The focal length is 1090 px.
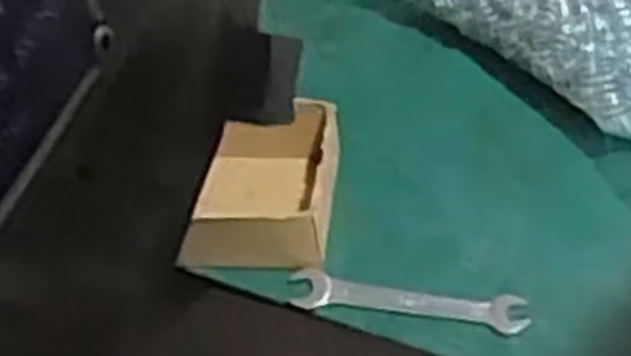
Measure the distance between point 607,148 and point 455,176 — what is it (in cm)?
9.9

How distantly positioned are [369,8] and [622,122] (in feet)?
0.728

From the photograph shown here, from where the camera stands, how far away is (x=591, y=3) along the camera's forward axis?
2.180 ft

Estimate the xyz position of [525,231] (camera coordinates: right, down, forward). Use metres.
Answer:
(0.128, 0.033, 0.654)

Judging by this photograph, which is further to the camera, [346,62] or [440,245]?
[346,62]

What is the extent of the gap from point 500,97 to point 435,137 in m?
0.053

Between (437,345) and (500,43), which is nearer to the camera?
(437,345)

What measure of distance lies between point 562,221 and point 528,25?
5.11 inches

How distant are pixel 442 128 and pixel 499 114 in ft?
0.129

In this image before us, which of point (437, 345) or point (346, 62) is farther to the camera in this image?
point (346, 62)

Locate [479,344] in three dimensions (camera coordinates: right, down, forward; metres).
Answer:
(0.092, 0.094, 0.606)

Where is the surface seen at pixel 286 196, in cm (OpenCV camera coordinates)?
(-1.8, 1.2, 70.3)

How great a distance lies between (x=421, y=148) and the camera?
0.705 metres

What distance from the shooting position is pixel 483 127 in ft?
2.329

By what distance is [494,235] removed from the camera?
65.3 cm

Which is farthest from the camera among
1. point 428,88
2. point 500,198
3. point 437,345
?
point 428,88

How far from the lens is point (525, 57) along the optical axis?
2.297ft

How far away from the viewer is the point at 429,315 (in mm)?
621

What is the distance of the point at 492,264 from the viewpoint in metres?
0.640

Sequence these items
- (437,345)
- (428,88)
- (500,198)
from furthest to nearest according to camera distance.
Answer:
(428,88), (500,198), (437,345)

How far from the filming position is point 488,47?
0.726 m

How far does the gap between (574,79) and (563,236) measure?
0.102 metres

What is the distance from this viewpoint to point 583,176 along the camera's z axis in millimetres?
673
